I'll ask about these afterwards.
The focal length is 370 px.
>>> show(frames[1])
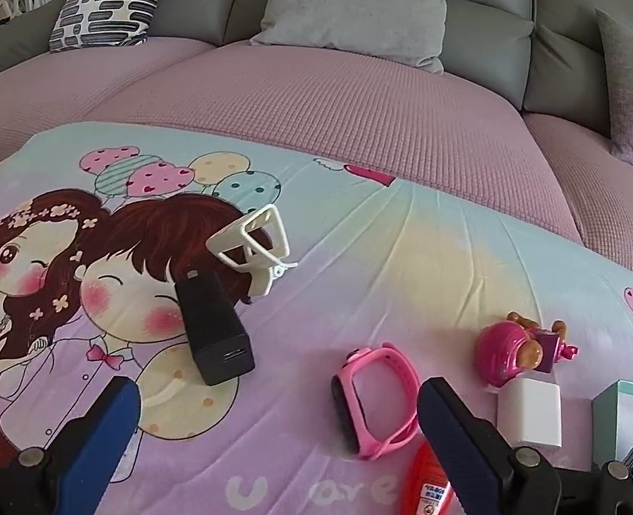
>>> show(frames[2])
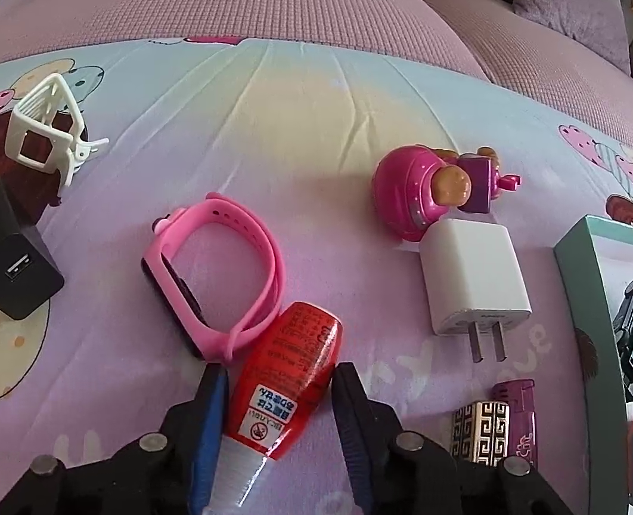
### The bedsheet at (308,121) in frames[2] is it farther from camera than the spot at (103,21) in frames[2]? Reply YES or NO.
NO.

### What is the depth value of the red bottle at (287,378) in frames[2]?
Approximately 109 mm.

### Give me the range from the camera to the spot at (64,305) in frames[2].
Approximately 124 mm.

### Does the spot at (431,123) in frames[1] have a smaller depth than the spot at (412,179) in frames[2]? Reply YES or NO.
NO.

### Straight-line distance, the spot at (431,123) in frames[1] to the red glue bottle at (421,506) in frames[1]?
Approximately 464 mm.

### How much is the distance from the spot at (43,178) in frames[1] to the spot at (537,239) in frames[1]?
Approximately 509 mm.

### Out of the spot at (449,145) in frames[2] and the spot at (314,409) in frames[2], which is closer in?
The spot at (314,409) in frames[2].

